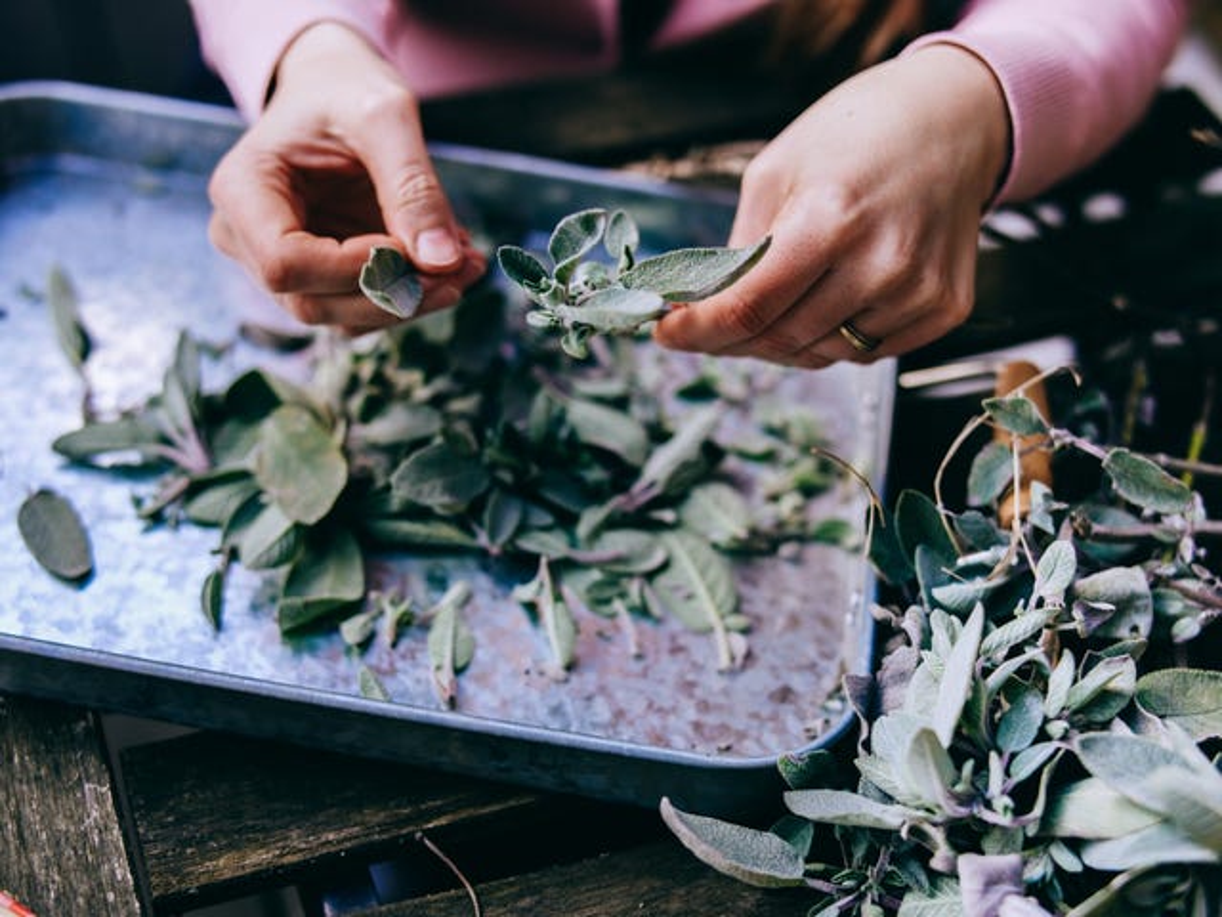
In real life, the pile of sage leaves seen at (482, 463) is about 9.8 inches long.
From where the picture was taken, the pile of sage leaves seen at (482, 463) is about 22.3 inches away.
